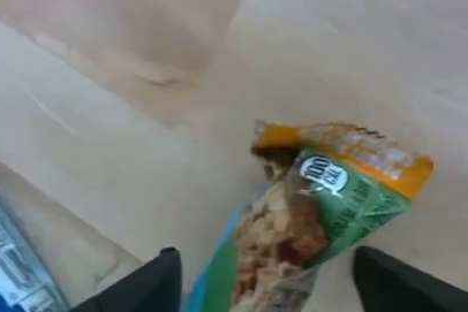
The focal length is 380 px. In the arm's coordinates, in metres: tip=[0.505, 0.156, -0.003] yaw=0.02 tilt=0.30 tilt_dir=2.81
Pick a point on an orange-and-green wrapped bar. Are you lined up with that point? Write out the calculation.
Orange-and-green wrapped bar: at (297, 248)
Where the gripper would land: (281, 269)
Error right in the picture ~ 0.007 m
Error up in the picture ~ 0.016 m
Picture right, in the arm's axes = (cos(yaw), sin(yaw)) = (cos(0.02), sin(0.02)) = (1.000, 0.020)
Picture up, in the arm's axes = (-sin(yaw), cos(yaw)) = (-0.020, 1.000)
Move = error right * picture right + error up * picture up = 0.007 * (1.000, 0.020) + 0.016 * (-0.020, 1.000) = (0.007, 0.016) m
Goal = tip + move = (0.505, 0.156) + (0.007, 0.016) = (0.512, 0.172) m
Length of the move = sqrt(0.007**2 + 0.016**2) = 0.017 m
Lined up (within 0.02 m)? 0.017 < 0.02, so yes
